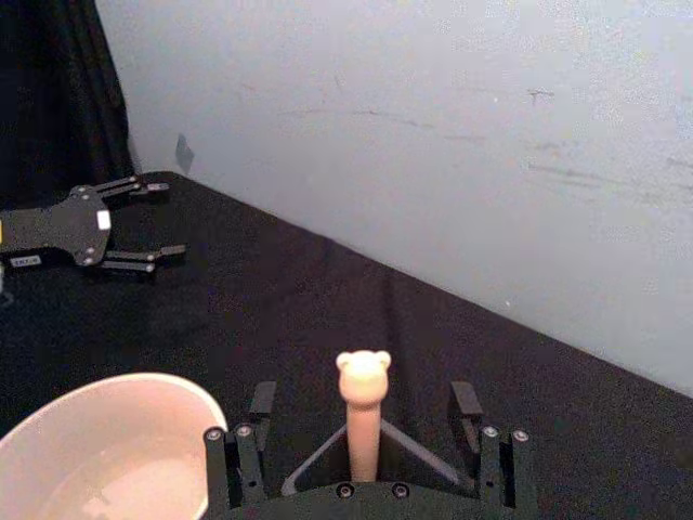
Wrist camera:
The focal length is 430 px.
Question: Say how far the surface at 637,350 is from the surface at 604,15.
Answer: 276 mm.

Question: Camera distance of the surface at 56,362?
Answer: 396 mm.

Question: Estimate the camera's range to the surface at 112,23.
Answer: 781 mm.

